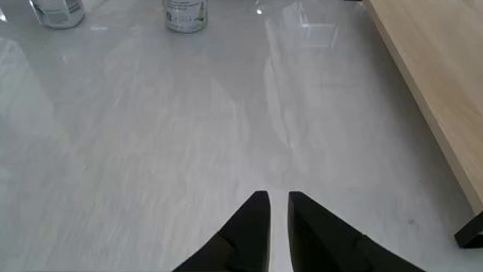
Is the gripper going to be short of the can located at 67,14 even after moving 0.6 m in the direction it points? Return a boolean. false
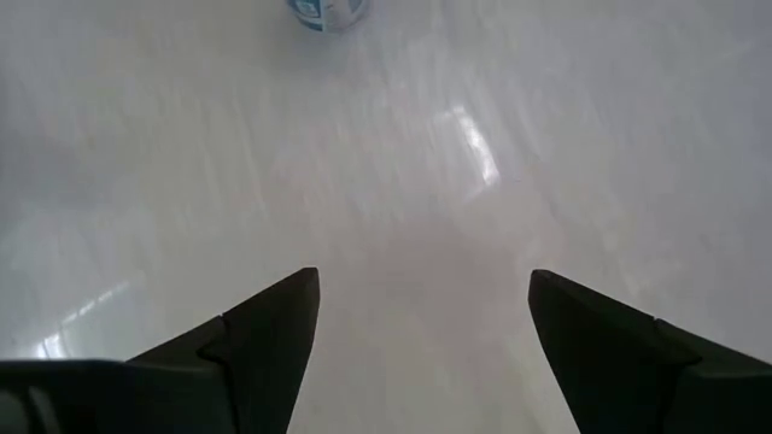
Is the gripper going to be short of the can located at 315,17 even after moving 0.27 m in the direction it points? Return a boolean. false
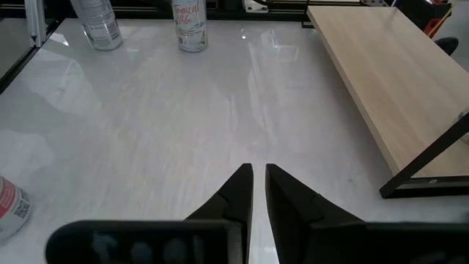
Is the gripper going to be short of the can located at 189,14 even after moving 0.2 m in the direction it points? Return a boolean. true
